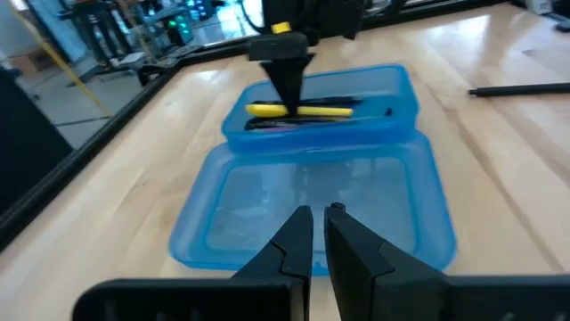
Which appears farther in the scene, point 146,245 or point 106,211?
point 106,211

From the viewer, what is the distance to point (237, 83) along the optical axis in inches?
21.83

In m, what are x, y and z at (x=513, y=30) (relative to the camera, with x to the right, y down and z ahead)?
(0.368, -0.216, 0.464)

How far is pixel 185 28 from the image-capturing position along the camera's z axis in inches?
157.59

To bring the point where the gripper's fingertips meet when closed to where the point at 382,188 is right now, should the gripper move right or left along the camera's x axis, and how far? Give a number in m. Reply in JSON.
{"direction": "right", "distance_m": 0.076}

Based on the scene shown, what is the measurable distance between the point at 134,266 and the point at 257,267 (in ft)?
0.801

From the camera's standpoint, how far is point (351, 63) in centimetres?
50.7

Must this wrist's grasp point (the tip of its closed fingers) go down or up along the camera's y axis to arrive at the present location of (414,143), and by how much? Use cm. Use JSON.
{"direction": "up", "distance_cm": 3.8}

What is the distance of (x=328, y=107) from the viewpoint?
0.382 metres

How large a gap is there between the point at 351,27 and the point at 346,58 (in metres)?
0.233

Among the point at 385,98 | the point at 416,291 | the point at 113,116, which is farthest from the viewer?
the point at 113,116

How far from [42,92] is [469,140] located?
548.9 cm

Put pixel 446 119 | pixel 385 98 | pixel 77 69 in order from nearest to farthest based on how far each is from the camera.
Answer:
pixel 446 119, pixel 385 98, pixel 77 69

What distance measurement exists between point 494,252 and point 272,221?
0.168m

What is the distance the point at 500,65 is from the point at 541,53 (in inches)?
2.31

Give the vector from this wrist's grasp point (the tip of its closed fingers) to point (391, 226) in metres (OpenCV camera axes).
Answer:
(0.072, 0.031, 0.117)

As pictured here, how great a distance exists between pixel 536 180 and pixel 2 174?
8.423 feet

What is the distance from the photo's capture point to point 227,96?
1.681 ft

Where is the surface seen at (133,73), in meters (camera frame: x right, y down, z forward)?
(-2.075, -1.211, 3.855)

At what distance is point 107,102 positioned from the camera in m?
3.262

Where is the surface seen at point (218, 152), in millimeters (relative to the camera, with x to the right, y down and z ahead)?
(-76, -12, 319)

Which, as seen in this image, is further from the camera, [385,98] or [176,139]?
[176,139]

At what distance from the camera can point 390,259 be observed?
0.215ft

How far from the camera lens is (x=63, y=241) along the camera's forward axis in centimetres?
30.5

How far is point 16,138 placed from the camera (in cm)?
192.9

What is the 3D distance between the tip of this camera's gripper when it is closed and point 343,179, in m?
0.178

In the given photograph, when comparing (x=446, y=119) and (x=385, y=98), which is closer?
(x=446, y=119)
